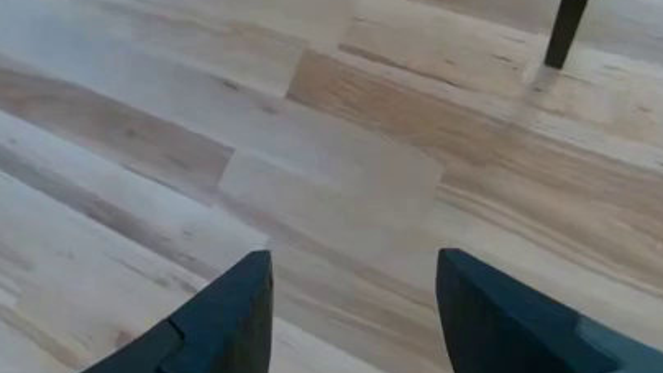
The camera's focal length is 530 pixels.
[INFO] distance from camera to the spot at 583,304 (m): 0.294
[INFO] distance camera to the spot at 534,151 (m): 0.315
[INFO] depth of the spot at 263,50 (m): 0.371
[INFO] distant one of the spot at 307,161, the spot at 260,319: spot at 307,161
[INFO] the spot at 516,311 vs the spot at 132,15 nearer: spot at 516,311
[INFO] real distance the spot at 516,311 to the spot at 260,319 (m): 0.039
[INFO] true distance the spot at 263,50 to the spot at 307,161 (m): 0.089
